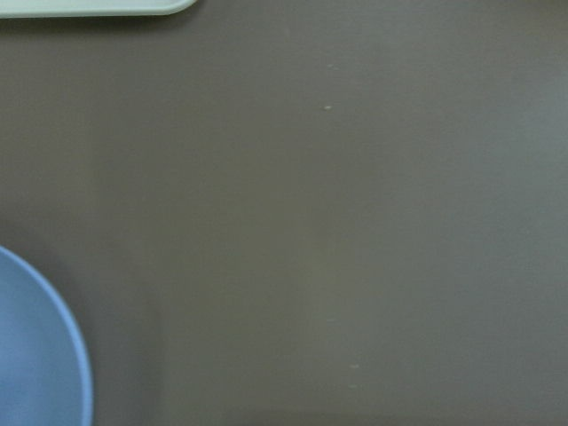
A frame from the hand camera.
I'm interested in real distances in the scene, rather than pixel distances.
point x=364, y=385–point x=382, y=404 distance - 17 mm
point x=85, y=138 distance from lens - 288 mm
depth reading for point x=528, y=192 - 272 mm
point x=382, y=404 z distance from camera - 272 mm
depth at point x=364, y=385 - 273 mm
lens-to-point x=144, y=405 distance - 278 mm
